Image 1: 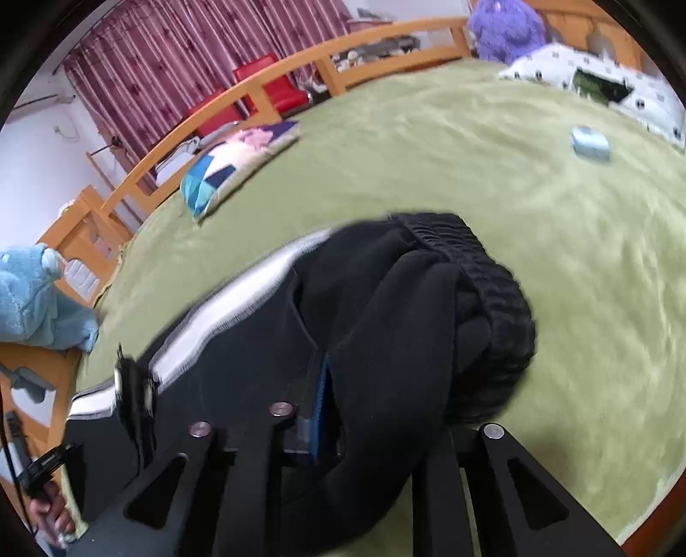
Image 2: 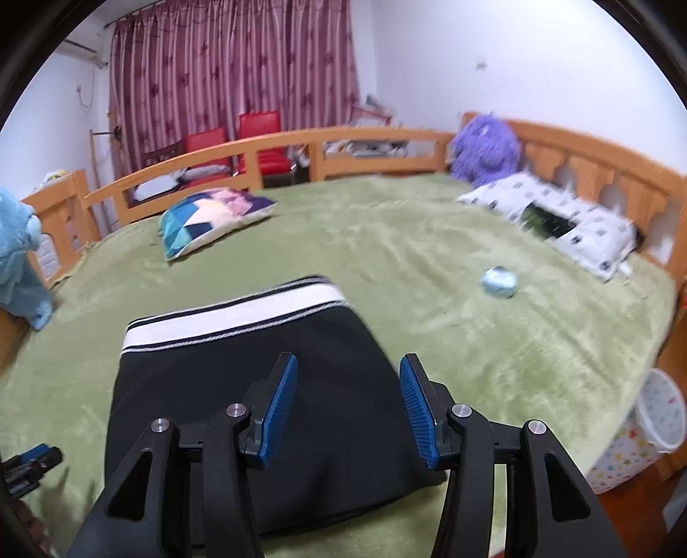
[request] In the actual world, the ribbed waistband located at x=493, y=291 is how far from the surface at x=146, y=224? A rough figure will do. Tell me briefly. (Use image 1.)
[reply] Roughly 1192 millimetres.
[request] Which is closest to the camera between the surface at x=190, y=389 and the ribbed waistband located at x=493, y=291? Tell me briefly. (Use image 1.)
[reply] The ribbed waistband located at x=493, y=291 is the nearer one.
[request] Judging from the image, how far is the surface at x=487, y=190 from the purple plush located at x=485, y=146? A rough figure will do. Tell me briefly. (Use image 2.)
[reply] Roughly 272 millimetres in a straight line.
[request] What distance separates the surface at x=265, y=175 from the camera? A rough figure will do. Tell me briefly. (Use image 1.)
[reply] It's roughly 528 millimetres from the lens.
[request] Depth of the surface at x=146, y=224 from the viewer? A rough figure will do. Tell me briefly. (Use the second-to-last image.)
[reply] Its depth is about 837 millimetres.
